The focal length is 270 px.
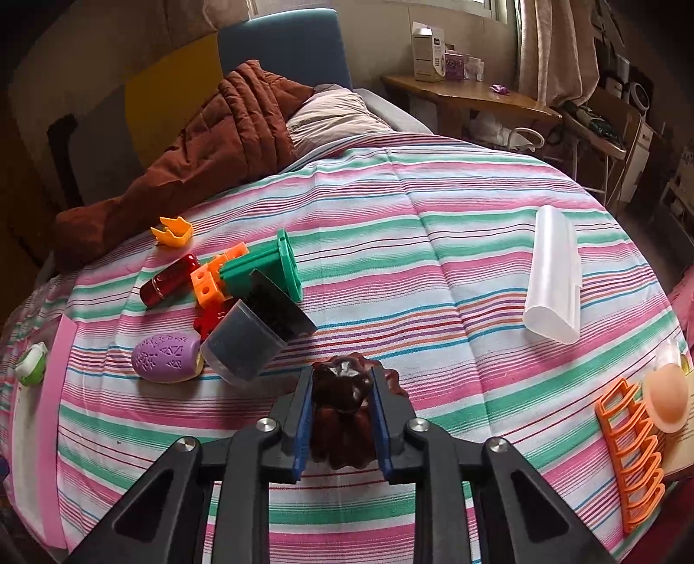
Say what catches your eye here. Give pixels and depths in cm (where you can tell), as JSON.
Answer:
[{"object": "translucent white tube", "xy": [553, 276], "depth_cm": 16.0}, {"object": "peach disc", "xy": [666, 397]}, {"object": "brown quilt", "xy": [208, 148], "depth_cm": 31.3}, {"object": "wooden desk", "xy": [469, 93], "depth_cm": 53.5}, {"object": "dark brown ridged hair clip", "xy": [343, 386], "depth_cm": 11.1}, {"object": "red capsule", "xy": [171, 280], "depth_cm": 22.2}]

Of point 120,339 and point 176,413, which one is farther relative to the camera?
point 120,339

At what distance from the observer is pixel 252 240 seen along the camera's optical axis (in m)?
0.260

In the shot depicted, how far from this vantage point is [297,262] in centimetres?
23.4

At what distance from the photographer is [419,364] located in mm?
167

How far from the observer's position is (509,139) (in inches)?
22.49

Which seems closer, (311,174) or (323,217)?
(323,217)

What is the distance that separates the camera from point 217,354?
14.8 centimetres

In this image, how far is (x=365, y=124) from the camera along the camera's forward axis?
38.1 cm

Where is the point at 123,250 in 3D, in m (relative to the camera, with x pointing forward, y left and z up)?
(0.301, 0.333, 0.080)

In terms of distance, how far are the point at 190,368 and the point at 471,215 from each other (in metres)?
0.292

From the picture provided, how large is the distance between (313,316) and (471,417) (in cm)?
13.3

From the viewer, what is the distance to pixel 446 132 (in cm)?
61.4

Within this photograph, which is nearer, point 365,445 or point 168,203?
point 365,445

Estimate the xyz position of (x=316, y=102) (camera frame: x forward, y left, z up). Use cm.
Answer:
(43.8, 5.1, 41.8)

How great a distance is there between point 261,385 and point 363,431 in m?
0.087

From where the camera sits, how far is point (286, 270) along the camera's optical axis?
188 mm

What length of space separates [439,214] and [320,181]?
0.481ft
